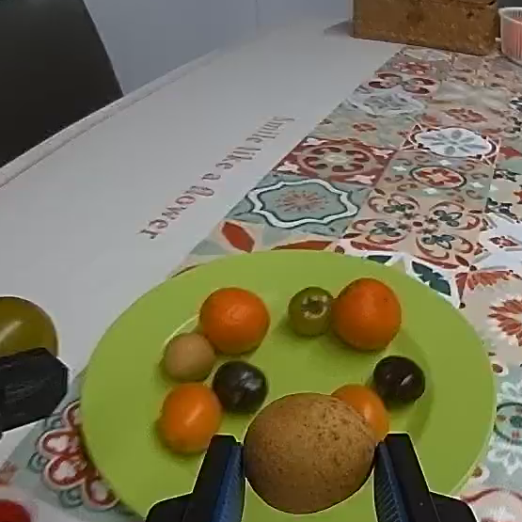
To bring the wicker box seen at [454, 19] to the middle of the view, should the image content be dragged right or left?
Left
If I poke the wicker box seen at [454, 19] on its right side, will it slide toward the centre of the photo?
Yes
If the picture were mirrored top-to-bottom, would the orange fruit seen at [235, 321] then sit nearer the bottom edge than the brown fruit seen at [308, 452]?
Yes
